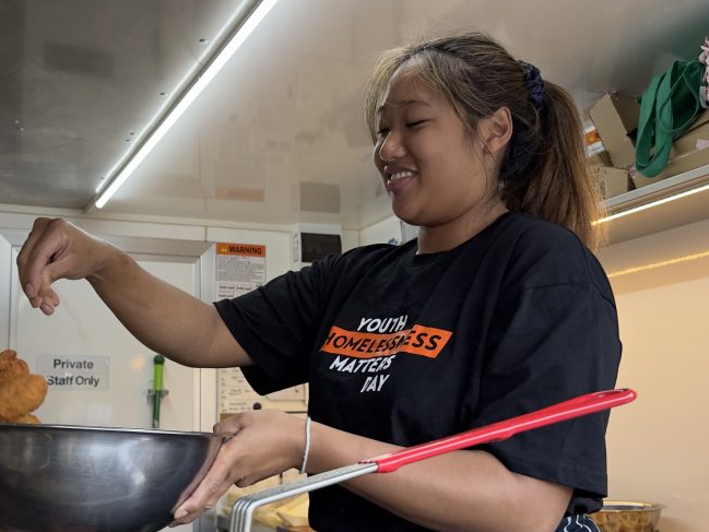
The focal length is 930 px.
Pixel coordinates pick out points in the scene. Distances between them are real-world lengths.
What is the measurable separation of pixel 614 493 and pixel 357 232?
6.92 feet

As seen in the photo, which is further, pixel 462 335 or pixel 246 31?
pixel 246 31

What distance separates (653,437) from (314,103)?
1.54 meters

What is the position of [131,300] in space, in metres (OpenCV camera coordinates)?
(-0.34, 0.05, 1.41)

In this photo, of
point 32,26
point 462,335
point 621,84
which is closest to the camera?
point 462,335

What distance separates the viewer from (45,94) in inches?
113

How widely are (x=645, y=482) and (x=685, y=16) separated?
1474mm

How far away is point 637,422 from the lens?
124 inches

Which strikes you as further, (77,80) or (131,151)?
(131,151)

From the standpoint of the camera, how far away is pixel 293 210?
14.7 ft

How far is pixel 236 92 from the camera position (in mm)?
2909

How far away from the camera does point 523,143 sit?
1.45 meters

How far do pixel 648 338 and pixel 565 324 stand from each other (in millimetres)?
2149

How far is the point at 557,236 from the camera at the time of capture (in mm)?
1239

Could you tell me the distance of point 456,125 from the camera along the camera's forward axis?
1.38m

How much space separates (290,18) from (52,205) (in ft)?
7.71

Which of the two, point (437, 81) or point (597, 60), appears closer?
point (437, 81)

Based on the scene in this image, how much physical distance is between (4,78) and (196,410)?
84.5 inches

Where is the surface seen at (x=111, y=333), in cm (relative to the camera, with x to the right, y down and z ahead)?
(-114, 32, 432)

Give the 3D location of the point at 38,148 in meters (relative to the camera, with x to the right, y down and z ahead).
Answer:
(-1.18, -0.44, 3.42)

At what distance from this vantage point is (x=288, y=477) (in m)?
4.49

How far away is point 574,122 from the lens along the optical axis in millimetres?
1516

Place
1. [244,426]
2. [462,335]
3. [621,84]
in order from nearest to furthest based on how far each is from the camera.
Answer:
[244,426], [462,335], [621,84]
